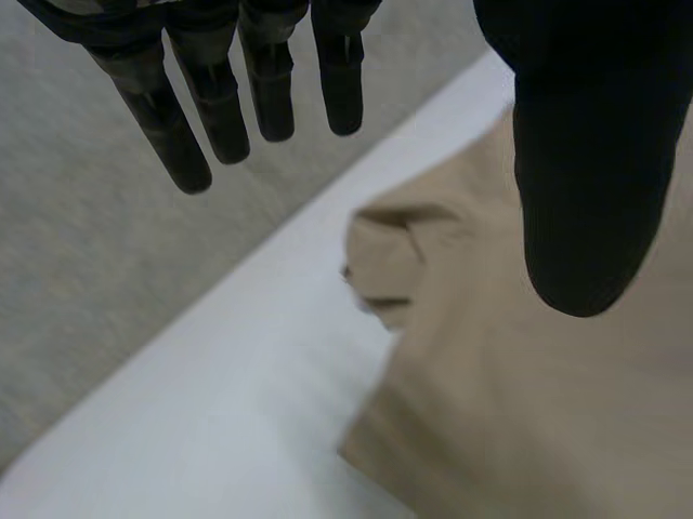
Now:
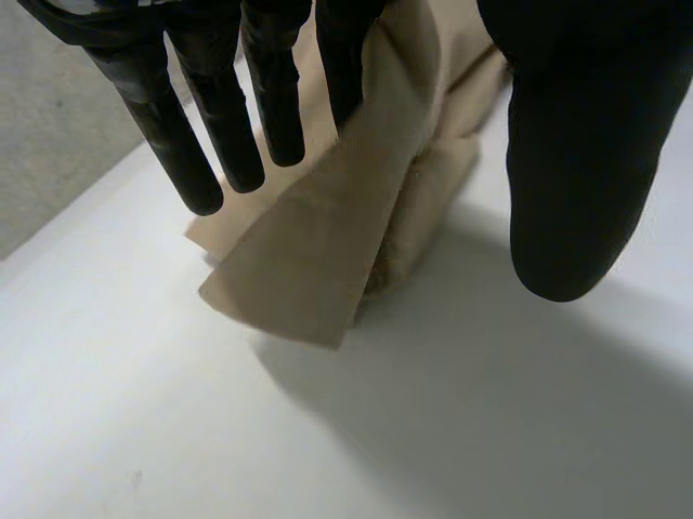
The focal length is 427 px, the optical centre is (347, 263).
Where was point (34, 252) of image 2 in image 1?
[121, 404]
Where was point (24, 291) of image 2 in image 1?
[131, 455]
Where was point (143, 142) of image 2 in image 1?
[210, 290]
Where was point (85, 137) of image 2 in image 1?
[162, 290]
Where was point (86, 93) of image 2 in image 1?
[167, 254]
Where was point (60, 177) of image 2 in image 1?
[137, 326]
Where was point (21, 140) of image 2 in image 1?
[110, 296]
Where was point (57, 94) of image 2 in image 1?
[144, 257]
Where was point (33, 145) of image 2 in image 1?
[119, 300]
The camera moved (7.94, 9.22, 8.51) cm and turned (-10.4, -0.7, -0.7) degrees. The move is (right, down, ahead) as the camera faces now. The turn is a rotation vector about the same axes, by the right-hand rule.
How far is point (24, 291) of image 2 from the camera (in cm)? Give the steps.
Same point in image 1: (131, 455)
Lens distortion: small
Without the rotation = (131, 455) rotated by (10.4, 0.7, 0.7) degrees = (149, 365)
Parallax in x = 149 - 24 = 125 px
Pixels from centre = 149 - 347 = -198 px
Depth = (focal length · move right - pixels from centre · move ahead) / parallax = (427 · 7.94 - (-198) · 8.51) / 125 = (3390.38 - (-1684.98)) / 125 = 5075.36 / 125 = 40.6 cm
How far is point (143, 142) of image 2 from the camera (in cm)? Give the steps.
Same point in image 1: (210, 290)
Lens distortion: small
Without the rotation = (210, 290) rotated by (10.4, 0.7, 0.7) degrees = (215, 211)
Parallax in x = 215 - 143 = 72 px
Pixels from centre = 215 - 347 = -132 px
Depth = (focal length · move right - pixels from centre · move ahead) / parallax = (427 · 7.94 - (-132) · 8.51) / 72 = (3390.38 - (-1123.32)) / 72 = 4513.7 / 72 = 62.7 cm
